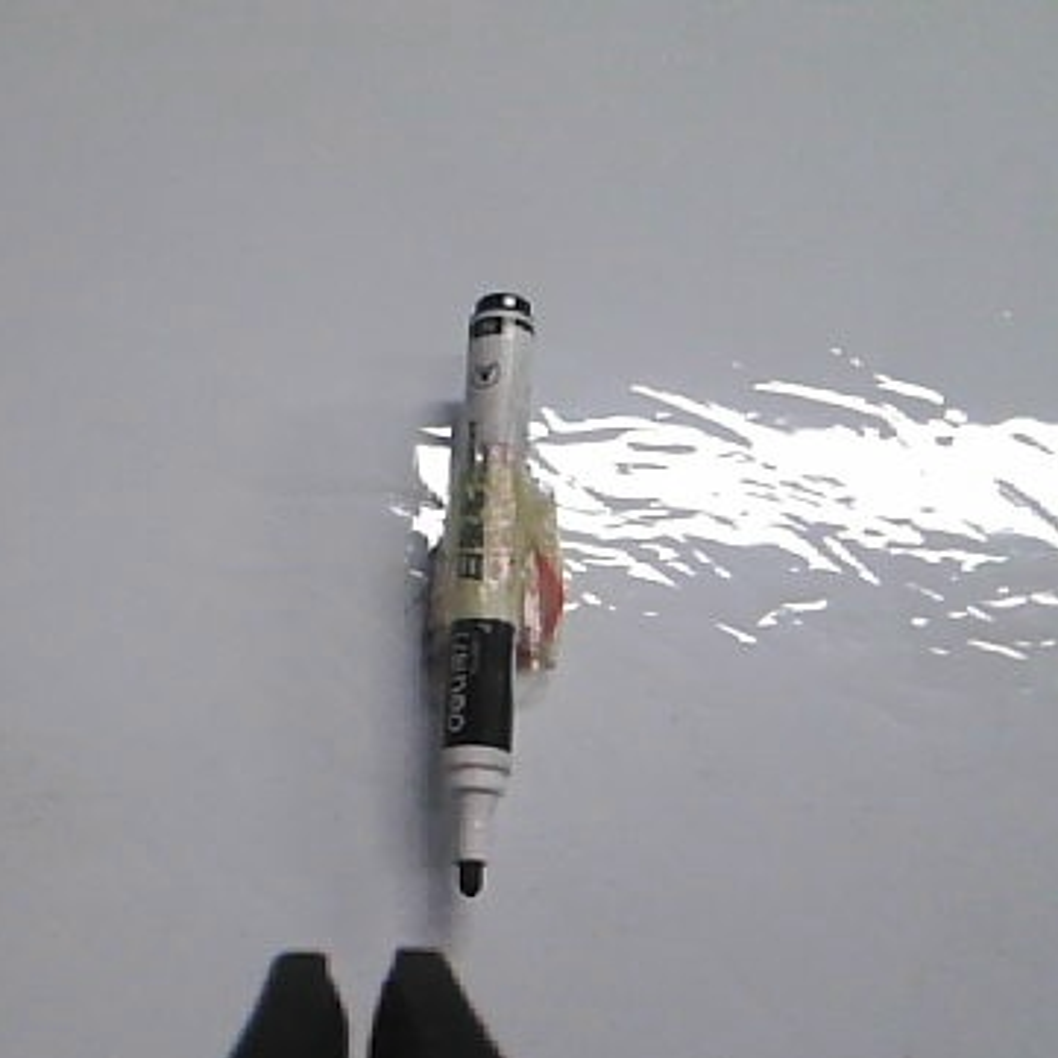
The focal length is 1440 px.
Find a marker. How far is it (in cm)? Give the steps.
Pixel: (490, 446)
Edges: (467, 895), (493, 295)
Size in the image = √((493 − 467)² + (895 − 295)²) = 601 px
Real size ≈ 13.3 cm
Distance from the camera = focal length × real size / size in the image = 1440 × 13.3 / 601 = 31.9 cm
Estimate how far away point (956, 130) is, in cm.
38.6
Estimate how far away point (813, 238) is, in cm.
37.2
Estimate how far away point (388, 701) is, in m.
0.321
